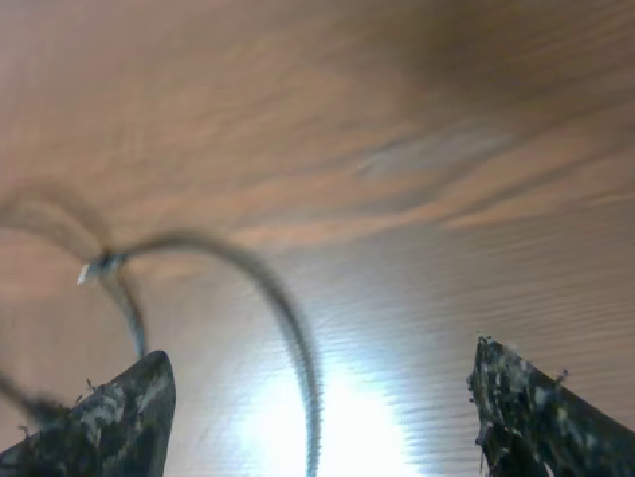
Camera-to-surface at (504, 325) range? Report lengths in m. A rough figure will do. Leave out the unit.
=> 0.24
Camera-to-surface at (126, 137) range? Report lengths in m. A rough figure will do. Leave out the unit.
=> 0.28
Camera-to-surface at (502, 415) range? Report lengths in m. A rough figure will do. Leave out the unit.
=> 0.08
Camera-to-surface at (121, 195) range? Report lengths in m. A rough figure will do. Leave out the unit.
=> 0.28
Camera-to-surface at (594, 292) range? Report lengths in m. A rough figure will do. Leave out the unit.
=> 0.23
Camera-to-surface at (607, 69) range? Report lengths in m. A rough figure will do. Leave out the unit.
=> 0.22
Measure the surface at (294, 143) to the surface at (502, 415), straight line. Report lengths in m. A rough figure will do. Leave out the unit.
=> 0.21
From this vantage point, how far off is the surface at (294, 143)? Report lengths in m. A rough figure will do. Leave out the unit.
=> 0.26
